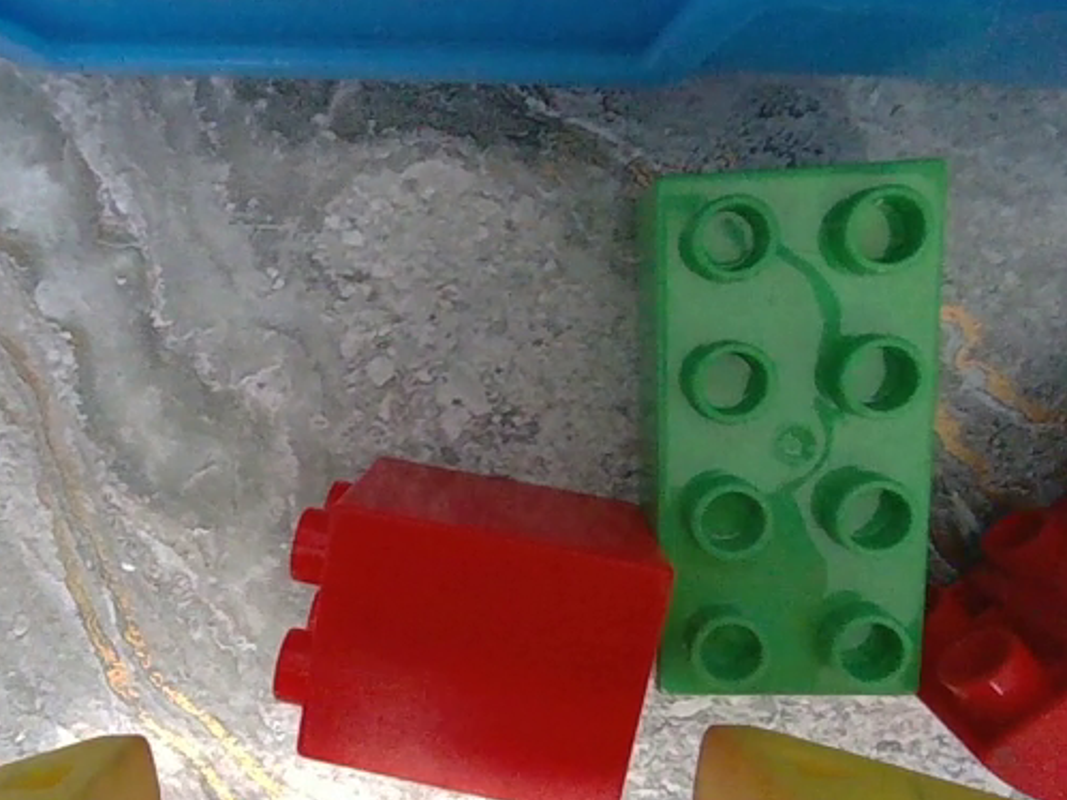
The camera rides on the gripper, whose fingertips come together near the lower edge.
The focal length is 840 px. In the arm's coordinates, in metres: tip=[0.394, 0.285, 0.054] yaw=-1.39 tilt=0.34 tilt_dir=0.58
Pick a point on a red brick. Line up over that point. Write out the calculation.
Red brick: pixel (471, 636)
Spot straight below the gripper: (433, 756)
Offset right in the image: about 0.005 m
Offset up in the image: about 0.015 m
Image right, in the arm's axes = (cos(yaw), sin(yaw)) = (cos(-1.39), sin(-1.39)) = (0.180, -0.984)
Image up, in the arm's axes = (-sin(yaw), cos(yaw)) = (0.984, 0.180)
Move = offset right * image right + offset up * image up = 0.005 * (0.180, -0.984) + 0.015 * (0.984, 0.180) = (0.016, -0.002) m
Target = tip + move = (0.394, 0.285) + (0.016, -0.002) = (0.410, 0.283) m
Distance to move = sqrt(0.016^2 + (-0.002)^2) = 0.016 m
Lined up already (within 0.02 m)? 0.016 < 0.02, so yes
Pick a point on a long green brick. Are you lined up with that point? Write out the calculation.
Long green brick: pixel (796, 424)
Spot straight below the gripper: (433, 756)
Offset right in the image: about 0.043 m
Offset up in the image: about 0.038 m
Image right, in the arm's axes = (cos(yaw), sin(yaw)) = (cos(-1.39), sin(-1.39)) = (0.180, -0.984)
Image up, in the arm's axes = (-sin(yaw), cos(yaw)) = (0.984, 0.180)
Move = offset right * image right + offset up * image up = 0.043 * (0.180, -0.984) + 0.038 * (0.984, 0.180) = (0.045, -0.035) m
Target = tip + move = (0.394, 0.285) + (0.045, -0.035) = (0.439, 0.250) m
Distance to move = sqrt(0.045^2 + (-0.035)^2) = 0.057 m
Lined up (within 0.02 m)? 0.057 >= 0.02, so no
